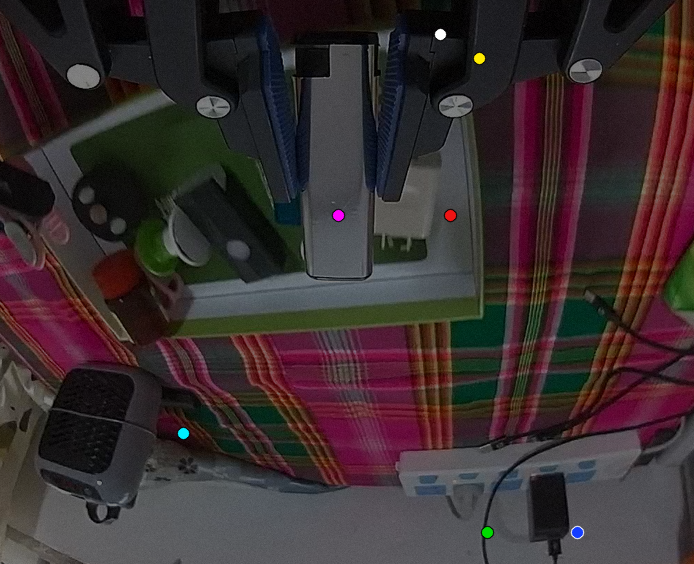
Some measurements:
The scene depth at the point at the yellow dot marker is 0.07m.
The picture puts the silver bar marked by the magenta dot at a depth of 0.13m.
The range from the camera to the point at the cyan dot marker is 0.46m.
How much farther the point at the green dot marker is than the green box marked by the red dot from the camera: 0.22m.
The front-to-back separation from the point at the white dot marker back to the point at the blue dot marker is 0.34m.
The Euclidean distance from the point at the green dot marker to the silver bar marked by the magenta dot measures 0.48m.
